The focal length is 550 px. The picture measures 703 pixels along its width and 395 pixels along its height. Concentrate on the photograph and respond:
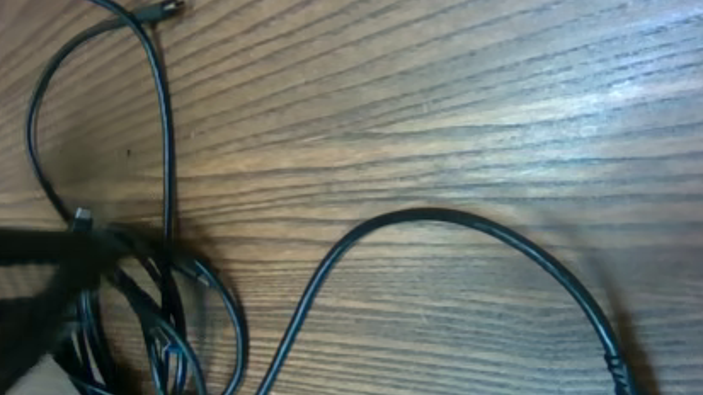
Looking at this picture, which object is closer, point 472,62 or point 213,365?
point 472,62

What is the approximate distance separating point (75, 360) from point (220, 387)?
0.103m

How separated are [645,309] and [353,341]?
0.111m

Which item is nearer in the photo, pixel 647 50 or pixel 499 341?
pixel 647 50

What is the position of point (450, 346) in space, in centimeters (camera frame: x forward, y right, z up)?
(21.9, 3.8, -5.9)

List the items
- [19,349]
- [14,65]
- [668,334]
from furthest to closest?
[14,65] > [668,334] > [19,349]

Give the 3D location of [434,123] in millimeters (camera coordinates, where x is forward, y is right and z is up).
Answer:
(213, 30, 27)

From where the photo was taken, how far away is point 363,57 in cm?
22.3

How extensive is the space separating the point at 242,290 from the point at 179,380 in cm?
6.4

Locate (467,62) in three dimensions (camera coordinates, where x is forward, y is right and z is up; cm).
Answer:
(20.6, 4.1, 4.8)

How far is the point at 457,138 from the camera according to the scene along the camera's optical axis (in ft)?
0.689

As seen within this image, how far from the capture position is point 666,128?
18.1cm

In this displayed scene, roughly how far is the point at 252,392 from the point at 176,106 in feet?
0.482

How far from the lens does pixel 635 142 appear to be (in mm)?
185

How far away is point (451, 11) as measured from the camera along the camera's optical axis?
207 millimetres

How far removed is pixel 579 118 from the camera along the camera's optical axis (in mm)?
192

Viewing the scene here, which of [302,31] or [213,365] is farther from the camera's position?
[213,365]

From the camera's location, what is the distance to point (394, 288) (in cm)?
22.7

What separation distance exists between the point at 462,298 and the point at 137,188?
17.8cm

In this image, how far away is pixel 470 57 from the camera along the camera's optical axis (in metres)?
0.205

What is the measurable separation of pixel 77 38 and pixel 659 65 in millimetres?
273

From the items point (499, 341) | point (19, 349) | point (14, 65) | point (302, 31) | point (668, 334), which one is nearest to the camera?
point (19, 349)

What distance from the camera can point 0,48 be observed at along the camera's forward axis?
1.078 ft
